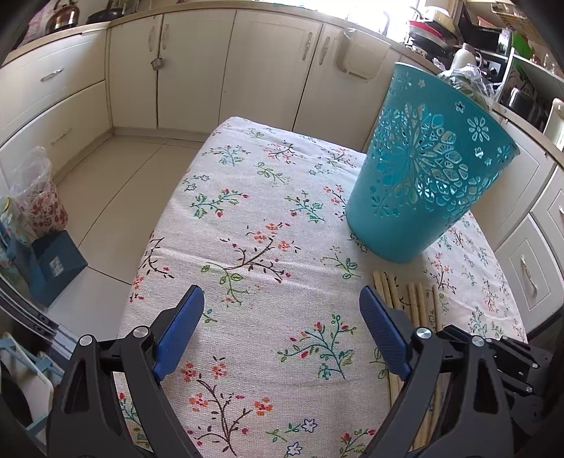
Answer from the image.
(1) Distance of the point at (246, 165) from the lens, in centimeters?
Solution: About 23.5 cm
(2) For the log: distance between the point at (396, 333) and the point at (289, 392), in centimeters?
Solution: About 7.1 cm
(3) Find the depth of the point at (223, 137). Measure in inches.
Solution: About 10.3 in
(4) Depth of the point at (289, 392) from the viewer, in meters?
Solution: About 0.098 m
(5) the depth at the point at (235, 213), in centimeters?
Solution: About 18.3 cm
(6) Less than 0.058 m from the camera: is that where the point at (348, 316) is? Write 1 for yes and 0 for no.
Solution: 0
